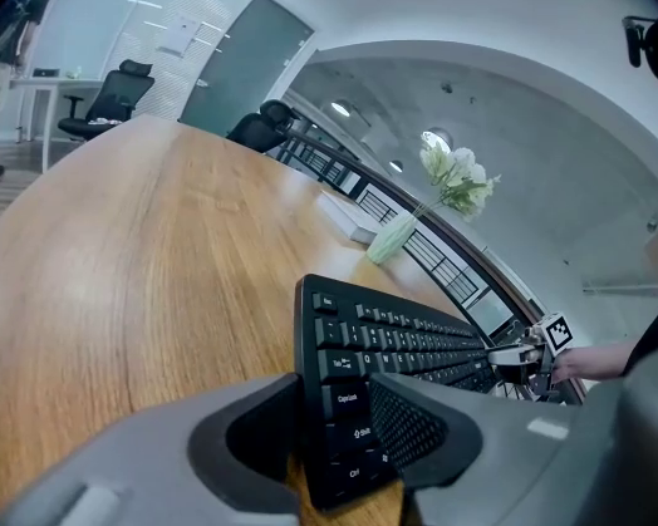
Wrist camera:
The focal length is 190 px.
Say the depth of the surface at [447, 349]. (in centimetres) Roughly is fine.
Approx. 16 centimeters
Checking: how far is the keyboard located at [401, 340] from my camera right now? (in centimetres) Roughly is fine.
Approx. 13 centimeters
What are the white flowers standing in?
The white flowers are in a pale green vase.
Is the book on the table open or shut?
Shut
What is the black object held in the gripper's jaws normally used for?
It is used for typing text and commands into a computer.
